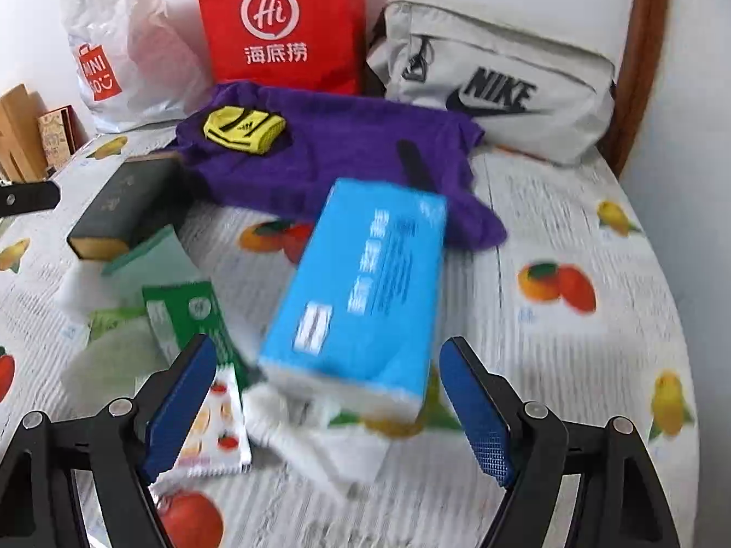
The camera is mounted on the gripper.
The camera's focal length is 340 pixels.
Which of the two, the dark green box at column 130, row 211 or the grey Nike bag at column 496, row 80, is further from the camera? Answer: grey Nike bag
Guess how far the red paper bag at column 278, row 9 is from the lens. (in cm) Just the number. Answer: 36.9
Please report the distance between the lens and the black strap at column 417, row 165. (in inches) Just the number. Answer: 13.9
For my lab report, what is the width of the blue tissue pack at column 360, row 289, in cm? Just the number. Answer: 8.5
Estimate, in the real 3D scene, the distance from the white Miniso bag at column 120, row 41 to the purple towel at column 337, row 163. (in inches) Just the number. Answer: 14.5
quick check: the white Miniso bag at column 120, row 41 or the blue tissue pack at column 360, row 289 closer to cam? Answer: blue tissue pack
